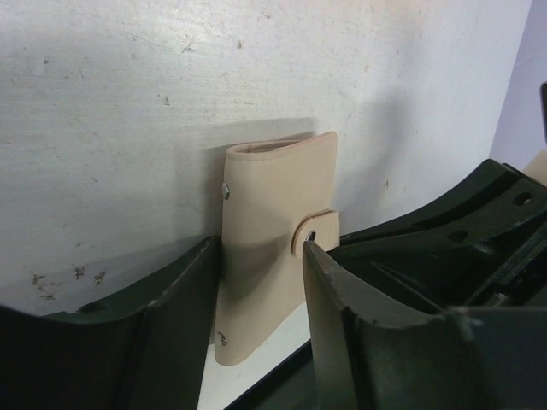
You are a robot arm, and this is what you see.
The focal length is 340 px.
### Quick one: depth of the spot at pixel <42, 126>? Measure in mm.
Approximately 92 millimeters.

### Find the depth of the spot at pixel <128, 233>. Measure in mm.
Approximately 120 millimeters.

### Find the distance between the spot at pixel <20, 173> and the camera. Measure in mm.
Approximately 91 millimeters.

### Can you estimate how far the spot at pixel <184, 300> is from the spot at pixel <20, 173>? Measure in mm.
Approximately 57 millimeters.

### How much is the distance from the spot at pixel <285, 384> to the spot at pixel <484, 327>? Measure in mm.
Approximately 246 millimeters.

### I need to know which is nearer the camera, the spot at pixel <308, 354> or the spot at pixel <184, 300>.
The spot at pixel <184, 300>.

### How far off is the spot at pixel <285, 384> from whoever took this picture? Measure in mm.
Approximately 247 millimeters.

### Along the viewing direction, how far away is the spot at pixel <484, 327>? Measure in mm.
Approximately 32 millimeters.

